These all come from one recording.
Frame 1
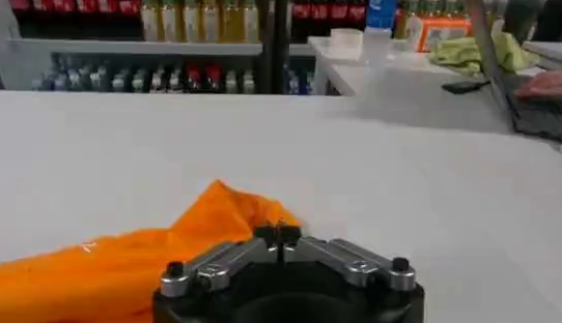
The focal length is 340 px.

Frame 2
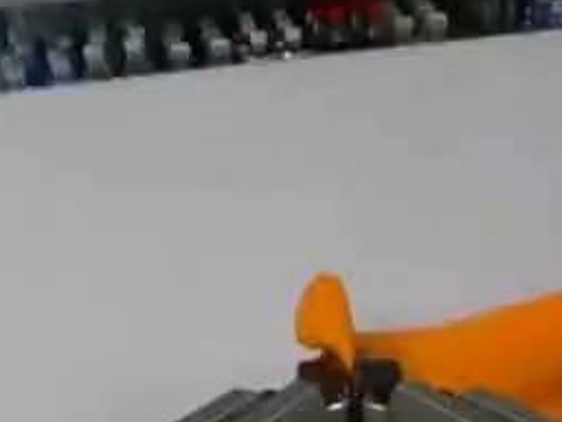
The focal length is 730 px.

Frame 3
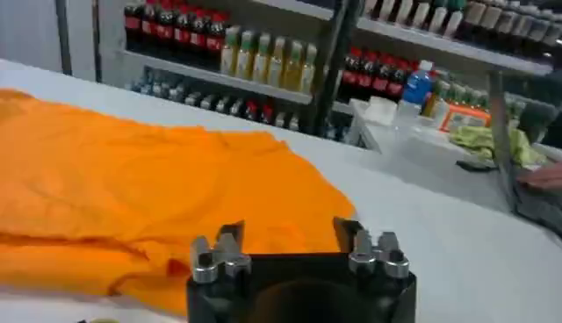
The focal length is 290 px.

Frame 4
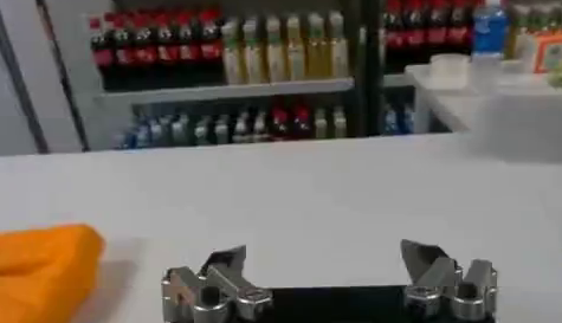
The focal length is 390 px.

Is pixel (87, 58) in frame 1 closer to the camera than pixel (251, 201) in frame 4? no
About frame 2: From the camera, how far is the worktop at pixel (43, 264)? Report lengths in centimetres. 38.8 cm
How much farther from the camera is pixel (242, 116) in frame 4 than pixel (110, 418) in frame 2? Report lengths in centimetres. 122.2 cm
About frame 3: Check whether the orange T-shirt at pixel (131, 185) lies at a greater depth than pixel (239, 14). no
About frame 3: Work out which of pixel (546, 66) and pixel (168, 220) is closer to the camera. pixel (168, 220)
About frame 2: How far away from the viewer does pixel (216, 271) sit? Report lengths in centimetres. 37.2 cm
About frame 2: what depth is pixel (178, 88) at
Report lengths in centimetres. 57.6 cm
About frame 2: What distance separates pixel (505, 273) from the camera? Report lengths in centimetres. 35.3 cm
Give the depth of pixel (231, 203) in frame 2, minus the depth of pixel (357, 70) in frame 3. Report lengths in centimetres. -85.8 cm
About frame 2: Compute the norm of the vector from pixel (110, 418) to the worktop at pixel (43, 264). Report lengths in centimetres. 12.4 cm
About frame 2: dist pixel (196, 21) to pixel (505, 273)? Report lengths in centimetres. 122.7 cm
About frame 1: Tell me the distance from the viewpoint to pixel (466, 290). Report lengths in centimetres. 27.0 cm
